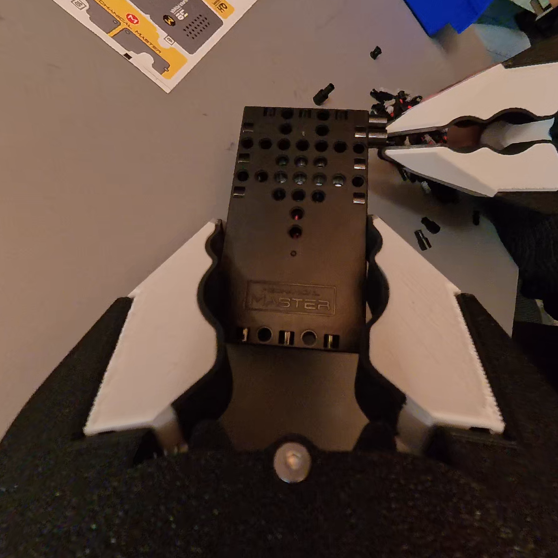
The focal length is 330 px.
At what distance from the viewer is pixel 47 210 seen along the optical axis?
12.0 centimetres

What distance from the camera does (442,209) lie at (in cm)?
28.5

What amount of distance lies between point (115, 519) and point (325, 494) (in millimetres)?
30

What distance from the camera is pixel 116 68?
0.145 metres

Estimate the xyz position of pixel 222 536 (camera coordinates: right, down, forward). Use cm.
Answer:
(-0.7, 3.4, 4.8)

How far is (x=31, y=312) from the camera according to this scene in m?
0.112

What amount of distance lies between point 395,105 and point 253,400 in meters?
0.263

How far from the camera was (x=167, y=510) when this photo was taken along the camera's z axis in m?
0.050

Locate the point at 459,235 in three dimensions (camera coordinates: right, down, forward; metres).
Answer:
(0.168, -0.042, 0.290)

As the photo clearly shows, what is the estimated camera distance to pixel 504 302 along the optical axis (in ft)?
1.016

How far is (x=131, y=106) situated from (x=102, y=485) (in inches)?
5.78

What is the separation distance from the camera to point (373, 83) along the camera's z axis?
10.58 inches

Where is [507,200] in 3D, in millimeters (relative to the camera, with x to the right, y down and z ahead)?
(122, -43, 164)

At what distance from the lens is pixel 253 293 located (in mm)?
124

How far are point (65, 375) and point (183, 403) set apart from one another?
0.027m

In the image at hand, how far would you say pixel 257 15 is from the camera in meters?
0.205
